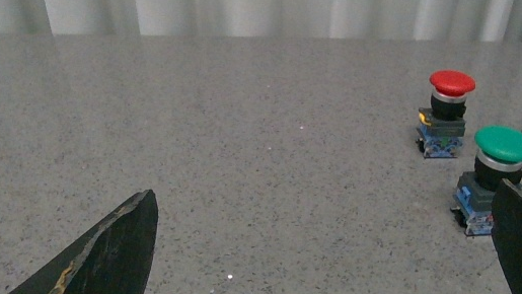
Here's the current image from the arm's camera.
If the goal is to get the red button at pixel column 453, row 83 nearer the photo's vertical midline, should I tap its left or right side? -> right
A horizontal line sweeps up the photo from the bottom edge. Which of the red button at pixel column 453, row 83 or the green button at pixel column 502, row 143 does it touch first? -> the green button
